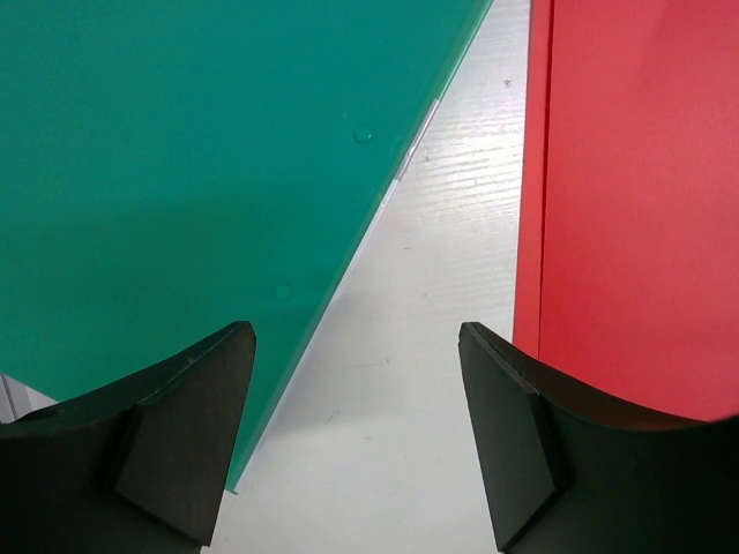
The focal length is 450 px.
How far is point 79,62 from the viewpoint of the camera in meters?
0.209

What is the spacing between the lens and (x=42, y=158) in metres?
0.218

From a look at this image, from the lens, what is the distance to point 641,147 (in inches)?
8.93

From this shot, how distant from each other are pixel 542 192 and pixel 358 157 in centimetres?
9.7

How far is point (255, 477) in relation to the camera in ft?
0.860

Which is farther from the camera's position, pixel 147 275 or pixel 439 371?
pixel 439 371

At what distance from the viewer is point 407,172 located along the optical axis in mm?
231

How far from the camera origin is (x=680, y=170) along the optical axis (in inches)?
9.00

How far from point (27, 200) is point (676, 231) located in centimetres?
33.2

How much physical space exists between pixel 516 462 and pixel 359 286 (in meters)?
0.157

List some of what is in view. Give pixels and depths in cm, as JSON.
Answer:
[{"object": "green folder", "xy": [173, 150], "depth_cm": 21.4}]

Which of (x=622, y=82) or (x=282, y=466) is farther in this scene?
(x=282, y=466)

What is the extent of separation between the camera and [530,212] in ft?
0.770

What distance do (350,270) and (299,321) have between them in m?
0.038

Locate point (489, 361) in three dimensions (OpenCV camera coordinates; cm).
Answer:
(2.9, 2.0, 11.3)

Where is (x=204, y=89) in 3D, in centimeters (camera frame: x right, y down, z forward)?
(-7.8, -9.0, 20.9)

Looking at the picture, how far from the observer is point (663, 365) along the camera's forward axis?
24.9cm
